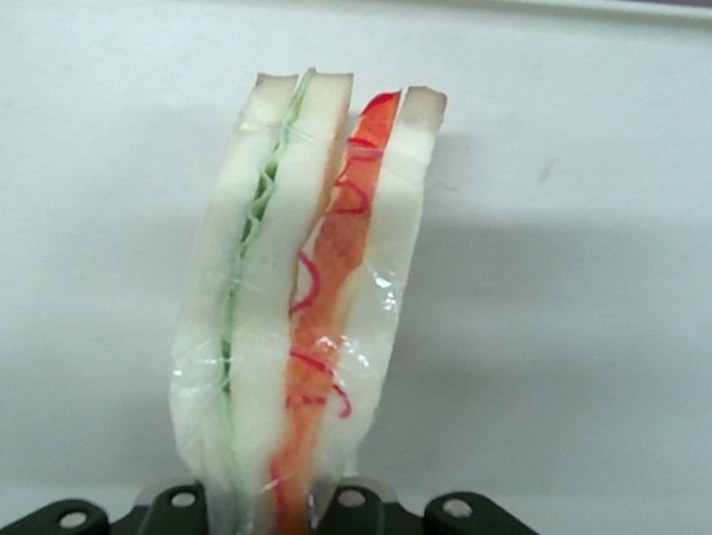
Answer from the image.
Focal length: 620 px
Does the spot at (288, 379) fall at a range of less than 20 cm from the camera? yes
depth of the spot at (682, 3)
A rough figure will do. Estimated at 21 cm.
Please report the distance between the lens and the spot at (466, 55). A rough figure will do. Roughly 21 cm from the viewpoint.
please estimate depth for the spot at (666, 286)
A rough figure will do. Estimated at 23 cm.
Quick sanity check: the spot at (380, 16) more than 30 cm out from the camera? no
